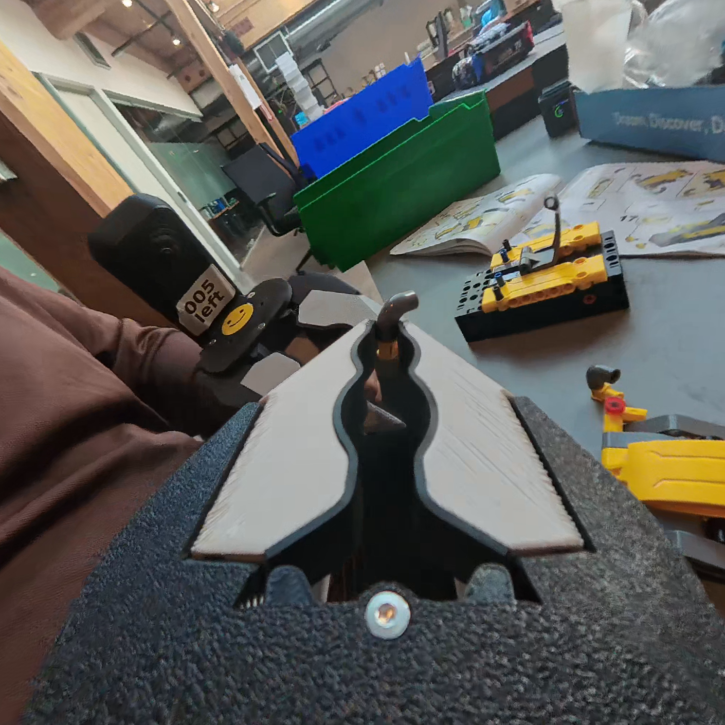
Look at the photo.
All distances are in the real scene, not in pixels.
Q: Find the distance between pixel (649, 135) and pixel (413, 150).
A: 25.7 centimeters
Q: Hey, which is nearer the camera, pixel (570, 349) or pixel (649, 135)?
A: Pixel (570, 349)
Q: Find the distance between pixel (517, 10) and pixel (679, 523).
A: 367.5 centimeters
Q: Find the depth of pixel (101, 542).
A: 20.7 centimeters
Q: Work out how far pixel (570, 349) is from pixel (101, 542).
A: 27.3 centimeters
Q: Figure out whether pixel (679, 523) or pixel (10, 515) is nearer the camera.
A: Pixel (679, 523)
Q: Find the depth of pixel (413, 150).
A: 49.3 centimeters
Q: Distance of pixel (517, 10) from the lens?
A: 263.5 centimeters
